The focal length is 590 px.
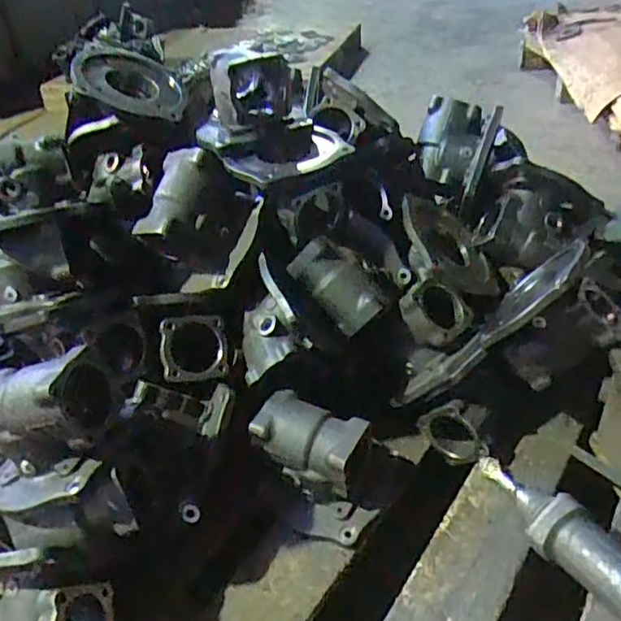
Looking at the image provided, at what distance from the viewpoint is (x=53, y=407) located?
542mm

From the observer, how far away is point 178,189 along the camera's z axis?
73.7 centimetres

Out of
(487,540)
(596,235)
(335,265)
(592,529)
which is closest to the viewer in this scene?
(592,529)

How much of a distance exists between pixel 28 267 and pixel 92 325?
4.83 inches

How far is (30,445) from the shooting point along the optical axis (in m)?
0.569

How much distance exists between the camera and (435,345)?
2.428 ft

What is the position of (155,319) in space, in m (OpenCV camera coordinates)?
(-0.192, 0.012, 0.730)

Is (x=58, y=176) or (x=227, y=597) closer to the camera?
(x=227, y=597)

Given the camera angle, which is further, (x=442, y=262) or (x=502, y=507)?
(x=442, y=262)

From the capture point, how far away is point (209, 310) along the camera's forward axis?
75.0 cm

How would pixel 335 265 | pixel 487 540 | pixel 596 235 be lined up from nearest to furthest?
pixel 487 540 < pixel 335 265 < pixel 596 235

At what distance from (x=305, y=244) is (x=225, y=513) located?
34.6cm

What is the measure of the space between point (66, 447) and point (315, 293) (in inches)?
13.56

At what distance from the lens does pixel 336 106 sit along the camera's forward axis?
0.895 m

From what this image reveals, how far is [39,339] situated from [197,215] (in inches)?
11.16

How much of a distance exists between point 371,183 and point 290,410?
1.087ft

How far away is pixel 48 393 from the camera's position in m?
0.533

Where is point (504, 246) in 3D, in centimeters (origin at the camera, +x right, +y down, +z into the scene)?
(26.6, -8.8, 80.6)

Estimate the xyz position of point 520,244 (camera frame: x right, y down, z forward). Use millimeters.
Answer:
(285, -90, 798)

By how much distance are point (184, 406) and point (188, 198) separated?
259 millimetres

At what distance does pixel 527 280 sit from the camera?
0.753 metres

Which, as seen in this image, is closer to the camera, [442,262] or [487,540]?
[487,540]

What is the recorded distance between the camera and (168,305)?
0.731 m
